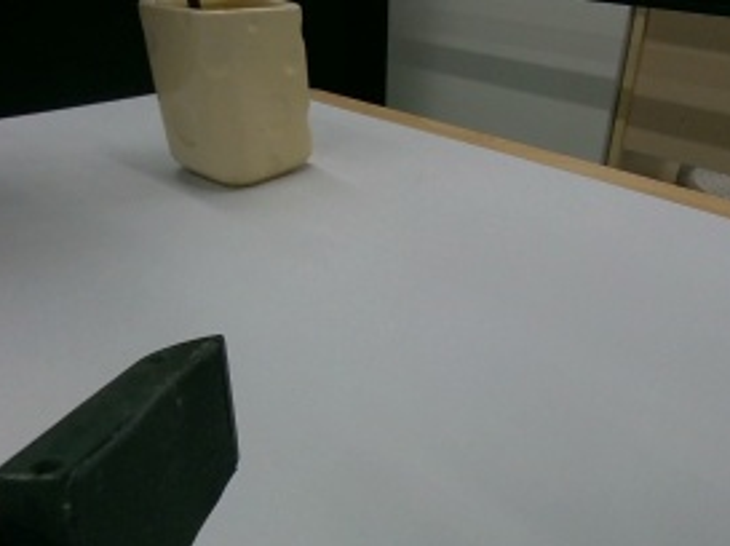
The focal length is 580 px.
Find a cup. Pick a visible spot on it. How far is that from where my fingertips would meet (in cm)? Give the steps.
Where the fingertips would meet: pixel (496, 354), depth ≈ 11.2 cm
Cup: pixel (231, 89), depth ≈ 36.2 cm
Forward = object depth - fingertip depth = 36.2 - 11.2 = 25.0 cm
Right of the fingertips ≈ -14.6 cm
Down from the fingertips ≈ -15.1 cm
Distance = sqrt(forward^2 + right^2 + down^2) = sqrt(25.0^2 + (-14.6)^2 + (-15.1)^2) = 32.7 cm
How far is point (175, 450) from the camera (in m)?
0.074
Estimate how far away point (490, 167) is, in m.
0.460
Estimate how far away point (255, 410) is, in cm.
22.0
